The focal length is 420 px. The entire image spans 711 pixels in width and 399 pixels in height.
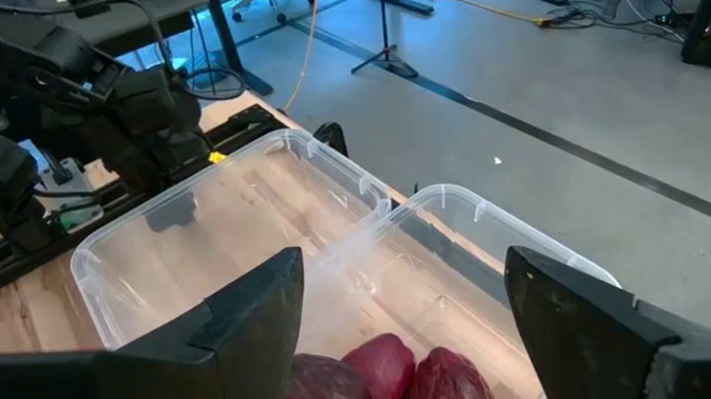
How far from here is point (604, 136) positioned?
6.401ft

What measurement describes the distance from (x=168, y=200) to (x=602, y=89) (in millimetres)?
2422

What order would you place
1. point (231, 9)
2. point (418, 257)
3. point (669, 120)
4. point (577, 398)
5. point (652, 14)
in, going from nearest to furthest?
point (577, 398)
point (418, 257)
point (669, 120)
point (652, 14)
point (231, 9)

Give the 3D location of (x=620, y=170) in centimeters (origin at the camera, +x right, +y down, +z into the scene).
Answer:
(115.3, -12.8, 178.0)

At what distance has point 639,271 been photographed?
4.690ft

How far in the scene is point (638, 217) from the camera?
159.5 cm

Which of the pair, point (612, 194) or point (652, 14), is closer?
point (612, 194)

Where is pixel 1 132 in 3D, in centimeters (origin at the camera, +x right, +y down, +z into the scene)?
(-65.5, -12.5, 80.4)

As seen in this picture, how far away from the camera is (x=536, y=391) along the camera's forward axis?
393 millimetres

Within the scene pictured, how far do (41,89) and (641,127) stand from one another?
2.30m

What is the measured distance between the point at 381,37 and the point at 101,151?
2747mm

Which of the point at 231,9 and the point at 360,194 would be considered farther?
the point at 231,9

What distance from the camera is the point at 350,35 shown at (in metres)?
3.02

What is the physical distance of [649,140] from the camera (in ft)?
6.20

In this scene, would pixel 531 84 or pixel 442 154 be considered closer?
pixel 442 154

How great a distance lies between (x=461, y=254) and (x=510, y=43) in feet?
8.50

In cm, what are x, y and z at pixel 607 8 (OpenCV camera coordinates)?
(173.4, -131.7, 279.4)

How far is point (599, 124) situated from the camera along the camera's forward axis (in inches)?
79.42

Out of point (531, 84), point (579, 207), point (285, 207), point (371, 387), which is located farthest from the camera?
point (531, 84)

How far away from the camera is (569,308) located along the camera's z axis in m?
0.08

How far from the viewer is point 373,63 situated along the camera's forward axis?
2707 millimetres

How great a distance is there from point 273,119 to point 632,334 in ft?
2.37

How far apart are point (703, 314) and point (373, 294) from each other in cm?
137.4
